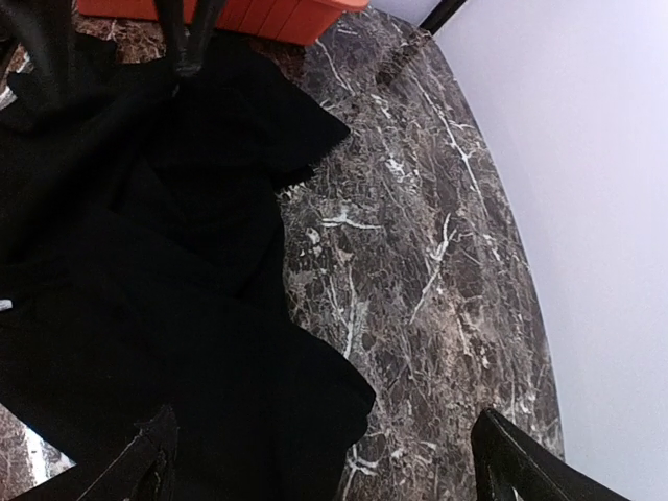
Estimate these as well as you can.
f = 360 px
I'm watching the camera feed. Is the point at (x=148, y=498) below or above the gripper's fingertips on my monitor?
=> Below.
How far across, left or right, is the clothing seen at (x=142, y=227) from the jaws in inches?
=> Left 5 inches.
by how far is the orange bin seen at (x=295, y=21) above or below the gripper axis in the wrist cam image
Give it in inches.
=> Up 7 inches.
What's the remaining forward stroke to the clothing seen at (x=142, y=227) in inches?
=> Roughly 7 inches.
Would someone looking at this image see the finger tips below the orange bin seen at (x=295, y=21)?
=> Yes.
